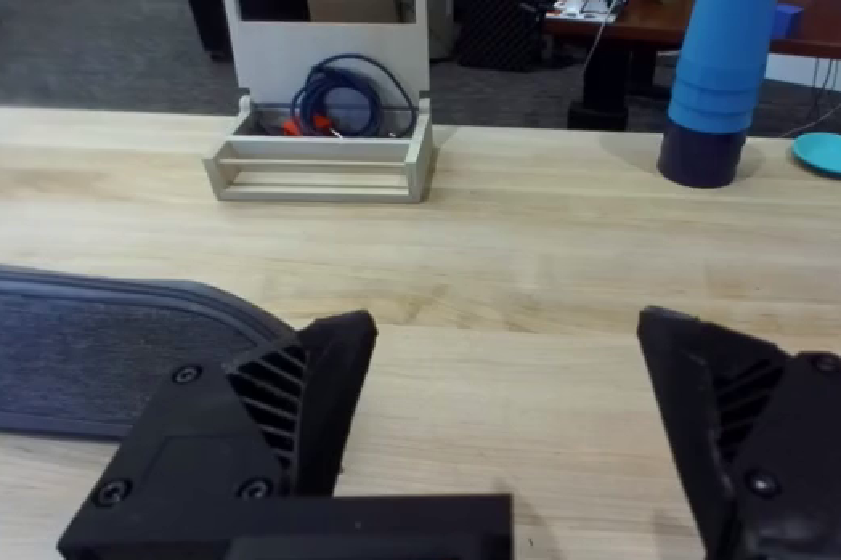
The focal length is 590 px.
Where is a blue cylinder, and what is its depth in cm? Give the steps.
Location: (723, 61)
Endpoints: (675, 82), (757, 97)
Apparent size = √((757 − 675)² + (97 − 82)²) = 83 px
Physical size ≈ 6.9 cm
Depth = focal length × physical size ÷ apparent size = 590 × 6.9 ÷ 83 = 49.0 cm
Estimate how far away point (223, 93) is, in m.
2.879
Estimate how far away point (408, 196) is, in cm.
51.7
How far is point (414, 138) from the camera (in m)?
0.529
